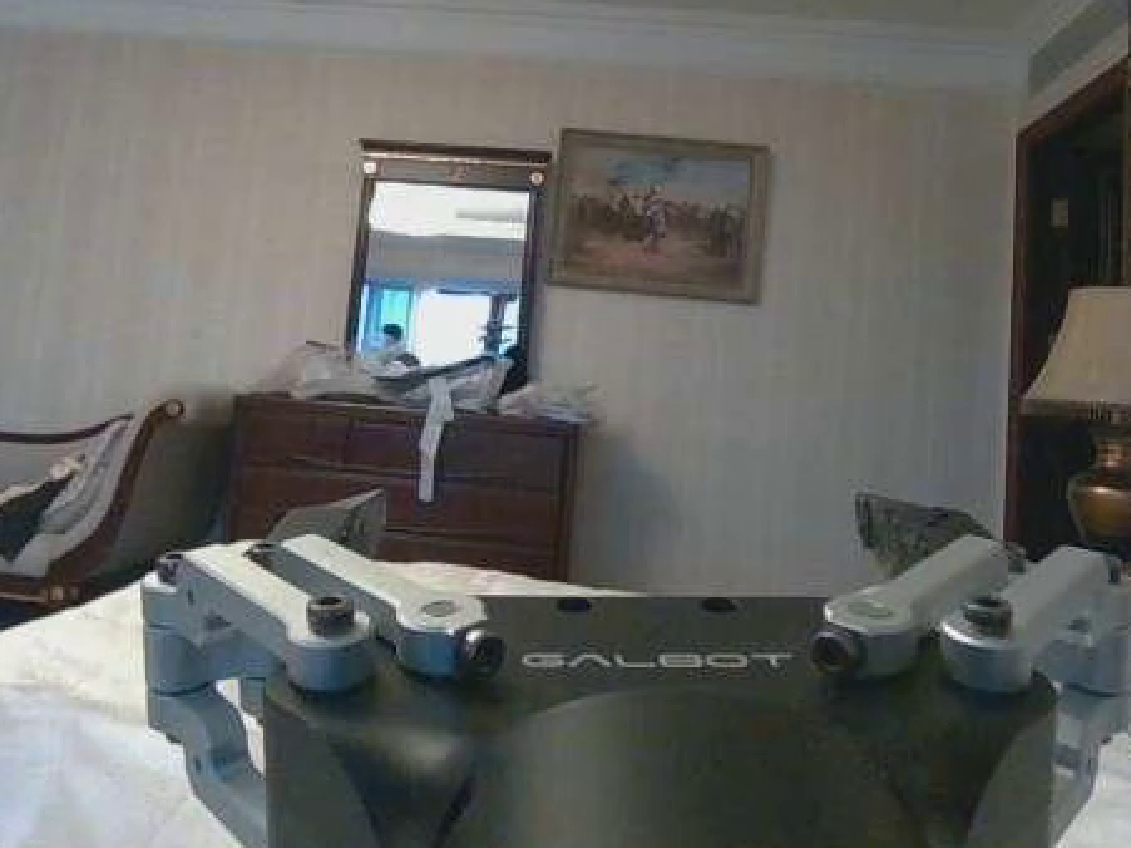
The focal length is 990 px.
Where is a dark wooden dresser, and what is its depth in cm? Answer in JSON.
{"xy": [304, 452], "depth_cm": 330.4}
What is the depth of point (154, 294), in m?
3.913
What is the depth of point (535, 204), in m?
3.842
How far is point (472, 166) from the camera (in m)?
3.860
